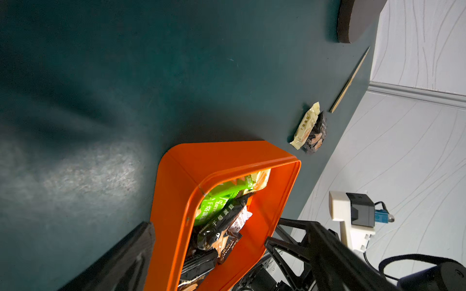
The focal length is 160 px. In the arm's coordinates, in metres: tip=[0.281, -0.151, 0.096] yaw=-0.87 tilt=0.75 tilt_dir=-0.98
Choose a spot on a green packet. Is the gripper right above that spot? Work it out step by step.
Green packet: at (225, 191)
Spot straight below the gripper: (203, 202)
Gap right in the image ~ 0.037 m
Gap up in the image ~ -0.032 m (as if seen from straight overhead; perspective puts the point's pixel above the landing spot)
Image right, in the arm's axes = (cos(yaw), sin(yaw)) = (cos(-0.87), sin(-0.87)) = (0.645, -0.764)
Image up, in the arm's axes = (-sin(yaw), cos(yaw)) = (0.764, 0.645)
Move = gap right * image right + gap up * image up = 0.037 * (0.645, -0.764) + (-0.032) * (0.764, 0.645) = (-0.001, -0.049) m
New position = tip + move = (0.281, -0.151) + (-0.001, -0.049) = (0.280, -0.200) m
Length of the move = sqrt((-0.001)**2 + (-0.049)**2) = 0.049 m
Lined up (within 0.02 m)? 0.049 >= 0.02, so no
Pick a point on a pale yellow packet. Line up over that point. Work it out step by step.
Pale yellow packet: at (308, 122)
Spot straight below the gripper: (203, 202)
Gap right in the image ~ 0.264 m
Gap up in the image ~ -0.039 m (as if seen from straight overhead; perspective puts the point's pixel above the landing spot)
Image right, in the arm's axes = (cos(yaw), sin(yaw)) = (cos(-0.87), sin(-0.87)) = (0.645, -0.764)
Image up, in the arm's axes = (-sin(yaw), cos(yaw)) = (0.764, 0.645)
Move = gap right * image right + gap up * image up = 0.264 * (0.645, -0.764) + (-0.039) * (0.764, 0.645) = (0.140, -0.227) m
New position = tip + move = (0.281, -0.151) + (0.140, -0.227) = (0.421, -0.378) m
Length of the move = sqrt(0.140**2 + (-0.227)**2) = 0.267 m
Lined up before moving (within 0.02 m)? 0.267 >= 0.02, so no
